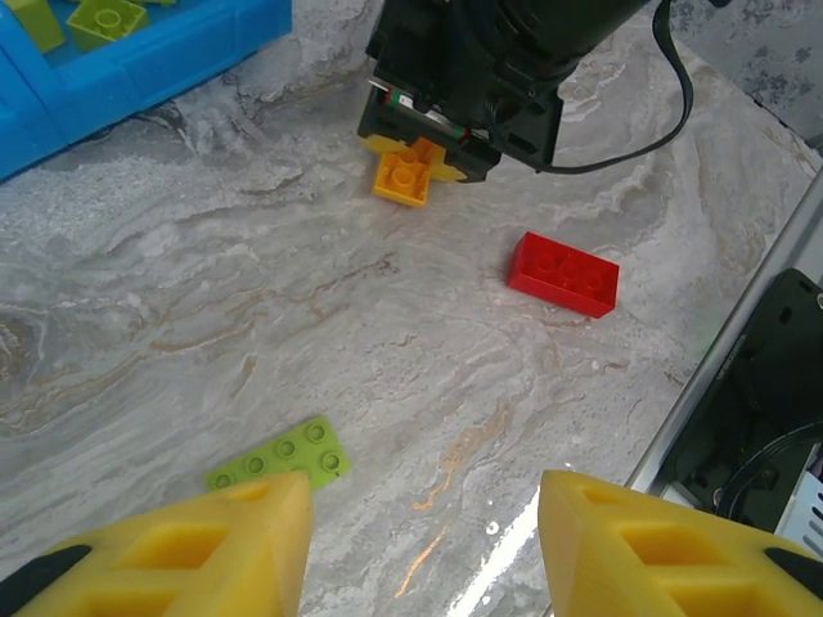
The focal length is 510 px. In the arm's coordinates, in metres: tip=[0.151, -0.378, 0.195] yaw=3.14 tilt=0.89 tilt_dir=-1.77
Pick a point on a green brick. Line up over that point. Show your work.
Green brick: at (310, 449)
Where the gripper would land: (343, 520)
Gap right in the image ≈ -0.019 m
Gap up in the image ≈ 0.033 m
Image right, in the arm's axes = (cos(yaw), sin(yaw)) = (cos(3.14), sin(3.14)) = (-1.000, 0.002)
Image up, in the arm's axes = (-sin(yaw), cos(yaw)) = (-0.002, -1.000)
Move = gap right * image right + gap up * image up = -0.019 * (-1.000, 0.002) + 0.033 * (-0.002, -1.000) = (0.019, -0.033) m
Target = tip + move = (0.151, -0.378) + (0.019, -0.033) = (0.170, -0.411) m
Length of the move = sqrt(0.019^2 + (-0.033)^2) = 0.038 m
Lined up already (within 0.02 m)? 0.038 >= 0.02, so no
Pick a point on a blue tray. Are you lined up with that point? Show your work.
Blue tray: at (61, 95)
Where the gripper would land: (343, 520)
Gap right in the image ≈ -0.153 m
Gap up in the image ≈ 0.188 m
Image right, in the arm's axes = (cos(yaw), sin(yaw)) = (cos(3.14), sin(3.14)) = (-1.000, 0.002)
Image up, in the arm's axes = (-sin(yaw), cos(yaw)) = (-0.002, -1.000)
Move = gap right * image right + gap up * image up = -0.153 * (-1.000, 0.002) + 0.188 * (-0.002, -1.000) = (0.153, -0.188) m
Target = tip + move = (0.151, -0.378) + (0.153, -0.188) = (0.304, -0.566) m
Length of the move = sqrt(0.153^2 + (-0.188)^2) = 0.242 m
Lined up (within 0.02 m)? 0.242 >= 0.02, so no
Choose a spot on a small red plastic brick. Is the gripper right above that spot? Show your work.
Small red plastic brick: at (549, 270)
Where the gripper would land: (343, 520)
Gap right in the image ≈ 0.114 m
Gap up in the image ≈ 0.140 m
Image right, in the arm's axes = (cos(yaw), sin(yaw)) = (cos(3.14), sin(3.14)) = (-1.000, 0.002)
Image up, in the arm's axes = (-sin(yaw), cos(yaw)) = (-0.002, -1.000)
Move = gap right * image right + gap up * image up = 0.114 * (-1.000, 0.002) + 0.140 * (-0.002, -1.000) = (-0.114, -0.140) m
Target = tip + move = (0.151, -0.378) + (-0.114, -0.140) = (0.037, -0.518) m
Length of the move = sqrt((-0.114)^2 + (-0.140)^2) = 0.181 m
Lined up (within 0.02 m)? 0.181 >= 0.02, so no
